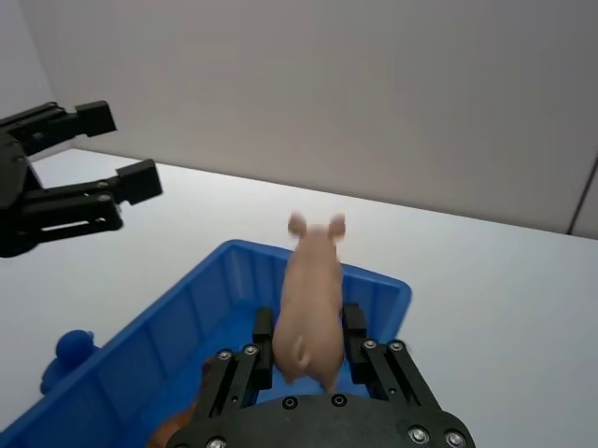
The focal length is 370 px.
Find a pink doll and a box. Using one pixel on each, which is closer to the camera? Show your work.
Pink doll: at (313, 287), depth ≈ 16.3 cm
Box: at (280, 257), depth ≈ 32.9 cm
Comparison: 16.3 < 32.9
Closer: pink doll
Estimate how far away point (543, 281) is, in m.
0.391
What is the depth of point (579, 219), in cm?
45.2
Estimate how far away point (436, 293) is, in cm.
38.5
